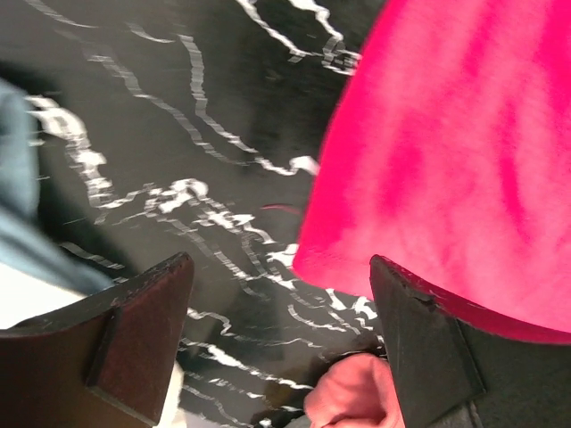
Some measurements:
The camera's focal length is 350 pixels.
- How far in front of the end effector tip, along its axis, is the fabric at x=27, y=250?
- Roughly 33 mm
- need to line the fingers up with the cloth at x=444, y=176, which way, left or right?
- Right
- Does the fabric at x=27, y=250 sit on the left-hand side of the gripper in this picture?
- Yes
- Find the depth of the cloth at x=444, y=176.
- Roughly 151 mm
